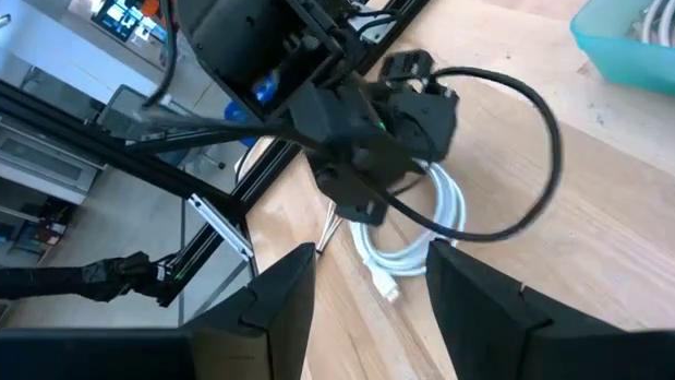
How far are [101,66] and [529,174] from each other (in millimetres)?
5685

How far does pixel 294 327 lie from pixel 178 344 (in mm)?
45

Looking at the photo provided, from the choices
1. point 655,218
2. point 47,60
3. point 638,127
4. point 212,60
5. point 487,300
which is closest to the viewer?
point 487,300

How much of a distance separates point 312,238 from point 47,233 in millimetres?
6264

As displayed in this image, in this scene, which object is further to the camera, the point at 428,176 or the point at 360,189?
the point at 428,176

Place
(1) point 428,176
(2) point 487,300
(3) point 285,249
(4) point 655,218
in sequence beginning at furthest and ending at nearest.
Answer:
(3) point 285,249 → (1) point 428,176 → (4) point 655,218 → (2) point 487,300

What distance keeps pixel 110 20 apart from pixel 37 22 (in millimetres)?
770

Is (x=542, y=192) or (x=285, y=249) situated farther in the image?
(x=285, y=249)

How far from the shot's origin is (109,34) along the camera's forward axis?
4.629 meters

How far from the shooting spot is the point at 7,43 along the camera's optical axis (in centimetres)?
424.3

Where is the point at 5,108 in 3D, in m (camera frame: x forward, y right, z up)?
(0.459, -0.437, 0.107)

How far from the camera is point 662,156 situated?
266mm

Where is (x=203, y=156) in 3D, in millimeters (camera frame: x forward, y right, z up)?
(3242, -1236, 306)

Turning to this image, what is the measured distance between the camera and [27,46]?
4.322 metres

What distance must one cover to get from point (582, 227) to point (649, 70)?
12.8cm

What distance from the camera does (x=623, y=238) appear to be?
10.24 inches

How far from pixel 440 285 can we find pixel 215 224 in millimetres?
578

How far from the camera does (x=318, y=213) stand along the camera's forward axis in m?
0.528

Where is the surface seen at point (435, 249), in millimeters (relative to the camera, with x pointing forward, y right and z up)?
(98, 27, -17)

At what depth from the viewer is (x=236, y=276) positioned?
7.347ft

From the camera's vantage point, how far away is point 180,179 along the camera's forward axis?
0.604m

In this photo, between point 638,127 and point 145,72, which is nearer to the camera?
point 638,127

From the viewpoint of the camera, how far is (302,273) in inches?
3.24
